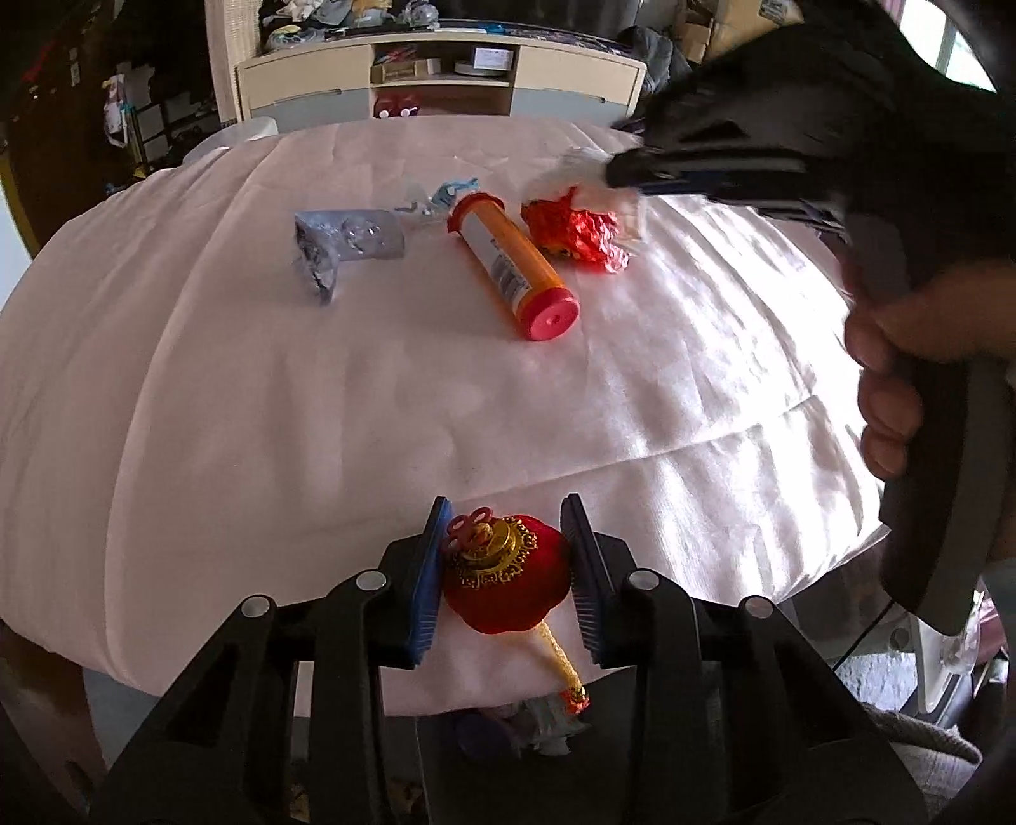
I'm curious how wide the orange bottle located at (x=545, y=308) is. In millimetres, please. 26 millimetres.
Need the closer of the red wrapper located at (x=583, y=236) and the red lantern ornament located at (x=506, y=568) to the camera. The red lantern ornament.
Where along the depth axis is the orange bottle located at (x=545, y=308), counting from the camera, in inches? 6.4 inches.
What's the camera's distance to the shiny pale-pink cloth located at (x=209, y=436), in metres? 0.129 metres.
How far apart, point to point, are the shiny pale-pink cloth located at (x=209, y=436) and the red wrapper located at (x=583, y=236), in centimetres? 20.8 centimetres.
